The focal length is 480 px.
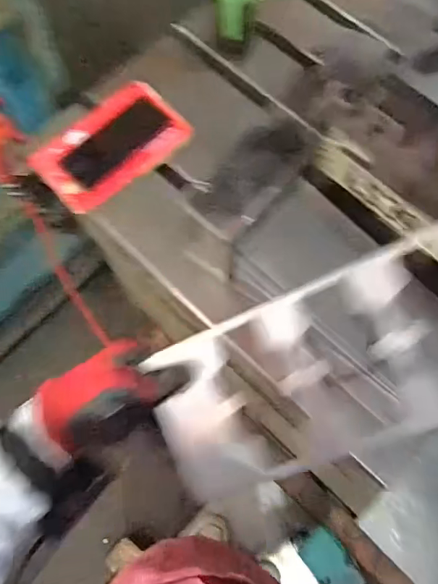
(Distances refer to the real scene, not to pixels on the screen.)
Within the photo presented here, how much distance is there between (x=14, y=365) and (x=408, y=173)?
59.07 inches

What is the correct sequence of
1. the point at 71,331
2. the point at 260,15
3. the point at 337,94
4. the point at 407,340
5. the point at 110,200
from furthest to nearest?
the point at 71,331, the point at 260,15, the point at 110,200, the point at 337,94, the point at 407,340

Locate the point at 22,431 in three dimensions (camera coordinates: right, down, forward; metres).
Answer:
(-0.145, 0.105, 0.354)

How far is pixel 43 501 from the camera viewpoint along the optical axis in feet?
1.187

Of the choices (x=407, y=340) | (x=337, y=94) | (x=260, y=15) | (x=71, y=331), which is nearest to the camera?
(x=407, y=340)

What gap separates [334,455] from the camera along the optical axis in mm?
334

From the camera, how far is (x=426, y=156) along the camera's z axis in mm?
523

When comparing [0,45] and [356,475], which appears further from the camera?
[0,45]

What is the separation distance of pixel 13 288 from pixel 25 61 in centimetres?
71.1

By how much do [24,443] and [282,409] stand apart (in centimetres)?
19.3

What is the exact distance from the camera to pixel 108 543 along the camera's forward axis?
1.287 meters

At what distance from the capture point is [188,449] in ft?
1.175

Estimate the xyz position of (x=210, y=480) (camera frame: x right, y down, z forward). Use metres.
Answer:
(-0.006, 0.143, 0.354)

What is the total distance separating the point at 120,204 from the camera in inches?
26.81

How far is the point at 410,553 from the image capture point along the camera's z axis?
511 mm

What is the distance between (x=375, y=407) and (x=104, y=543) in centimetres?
122.1

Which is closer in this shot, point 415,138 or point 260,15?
point 415,138

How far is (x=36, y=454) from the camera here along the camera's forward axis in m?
0.355

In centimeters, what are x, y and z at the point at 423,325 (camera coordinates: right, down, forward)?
(13.5, 2.2, 31.0)

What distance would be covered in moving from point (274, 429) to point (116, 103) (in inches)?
22.00

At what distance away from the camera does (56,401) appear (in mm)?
360

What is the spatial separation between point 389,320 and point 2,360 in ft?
5.105

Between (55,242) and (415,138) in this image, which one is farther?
(55,242)
